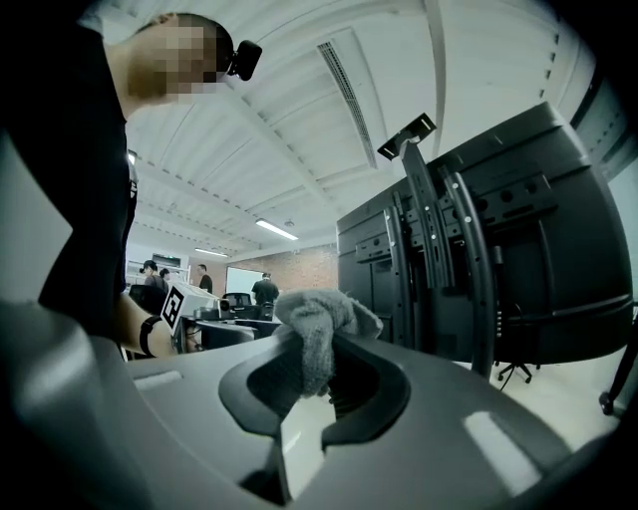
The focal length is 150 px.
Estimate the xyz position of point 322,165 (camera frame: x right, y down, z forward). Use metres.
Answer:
(0.045, -1.273, 2.010)

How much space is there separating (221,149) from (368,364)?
8.021 feet

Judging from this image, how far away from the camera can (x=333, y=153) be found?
5.850 ft

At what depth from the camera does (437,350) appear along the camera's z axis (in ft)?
1.11

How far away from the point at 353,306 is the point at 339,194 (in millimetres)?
2858

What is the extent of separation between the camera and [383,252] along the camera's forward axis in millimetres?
524

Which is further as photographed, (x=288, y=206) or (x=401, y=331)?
(x=288, y=206)

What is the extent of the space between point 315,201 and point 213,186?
1940mm

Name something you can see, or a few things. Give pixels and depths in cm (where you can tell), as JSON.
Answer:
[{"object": "stand", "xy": [481, 289]}, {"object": "cloth", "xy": [317, 320], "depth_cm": 9.1}]

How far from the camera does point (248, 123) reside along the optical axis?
1.13 meters

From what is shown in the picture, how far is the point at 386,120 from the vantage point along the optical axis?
102.5 cm

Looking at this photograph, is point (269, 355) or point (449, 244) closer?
point (269, 355)

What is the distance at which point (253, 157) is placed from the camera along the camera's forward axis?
177.5 cm

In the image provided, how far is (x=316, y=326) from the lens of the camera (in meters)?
0.09

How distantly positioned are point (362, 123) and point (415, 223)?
4.151 ft

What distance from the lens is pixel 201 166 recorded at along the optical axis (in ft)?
5.81

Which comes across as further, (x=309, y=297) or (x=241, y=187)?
(x=241, y=187)

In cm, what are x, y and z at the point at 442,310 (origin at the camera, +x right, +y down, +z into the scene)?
(36.0, 16.8, 35.5)
